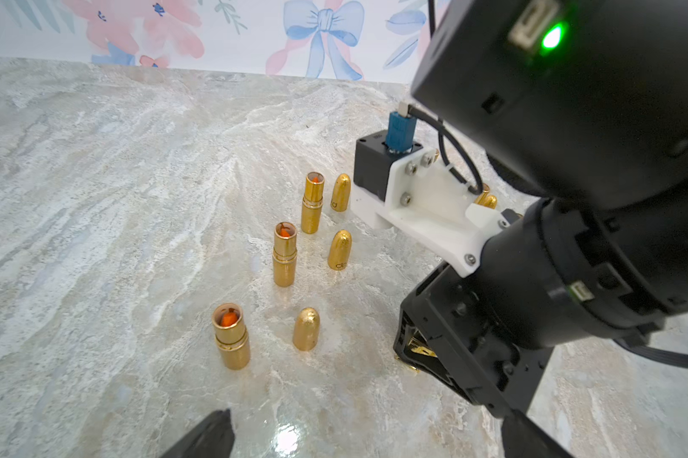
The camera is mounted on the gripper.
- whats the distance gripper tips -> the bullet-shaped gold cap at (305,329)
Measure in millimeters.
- Distance is 118 mm.
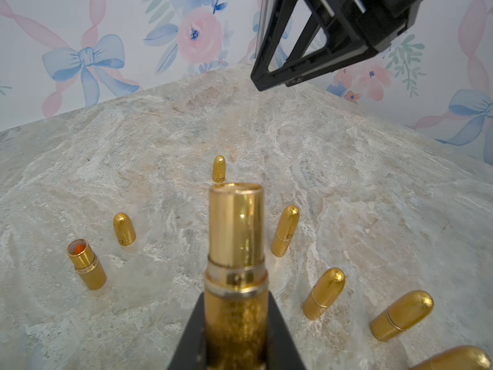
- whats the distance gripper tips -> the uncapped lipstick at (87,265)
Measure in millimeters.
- Distance is 181 mm.
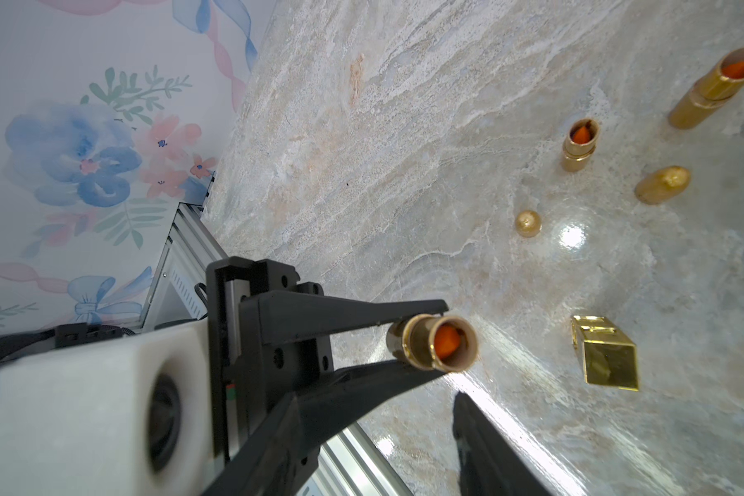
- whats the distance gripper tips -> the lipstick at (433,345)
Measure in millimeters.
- Distance is 28 mm.
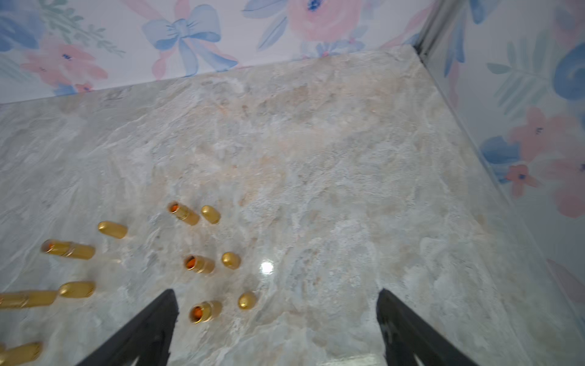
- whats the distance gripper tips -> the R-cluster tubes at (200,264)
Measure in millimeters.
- Distance is 185 mm.
